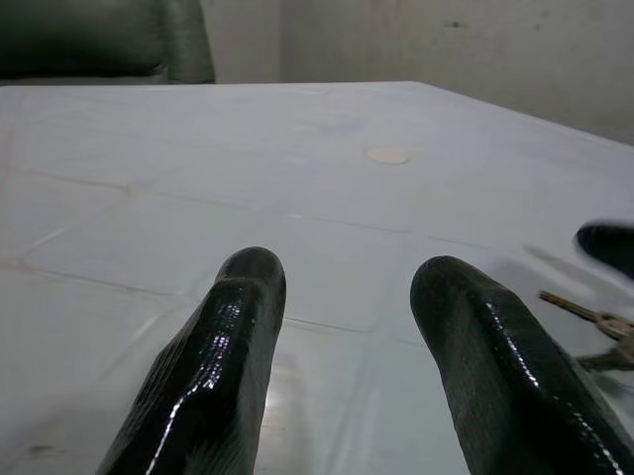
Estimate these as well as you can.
**Question:** Which is nearer to the camera, would you say: the point at (169, 148) or the keys at (594, 318)? Use a full sentence.
**Answer:** Depth-wise, of the point at (169, 148) and the keys at (594, 318), the nearer is the keys at (594, 318).

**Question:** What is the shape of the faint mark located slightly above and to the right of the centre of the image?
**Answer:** The faint mark appears round, seen as an oval from this angle.

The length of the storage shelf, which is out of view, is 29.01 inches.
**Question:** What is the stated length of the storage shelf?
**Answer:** 29.01 inches

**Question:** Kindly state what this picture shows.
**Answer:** The picture shows two black gripper fingers above a white surface, with metal keys at the right edge.

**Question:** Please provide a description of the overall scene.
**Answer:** Two glossy black gripper fingers extend over a broad white surface marked with faint lines. Metal keys lie at the right edge beside a blurred dark object. A dark green, cushion-like object and a plain pale wall are visible in the background.

**Question:** What's the distance to the point at (20, 140) from the camera position, in cm? Use a full sentence.
**Answer:** The point at (20, 140) has a depth from the camera of 39.2 cm.

